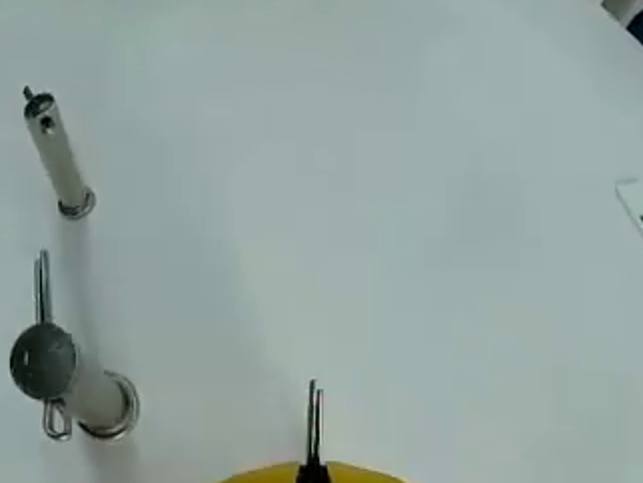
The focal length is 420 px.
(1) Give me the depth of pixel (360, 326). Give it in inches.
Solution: 6.9
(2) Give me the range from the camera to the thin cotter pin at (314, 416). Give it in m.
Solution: 0.148
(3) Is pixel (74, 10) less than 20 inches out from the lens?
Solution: yes
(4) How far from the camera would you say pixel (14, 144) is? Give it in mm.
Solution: 187
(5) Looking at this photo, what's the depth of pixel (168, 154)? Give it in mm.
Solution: 201
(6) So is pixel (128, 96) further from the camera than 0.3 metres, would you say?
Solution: no
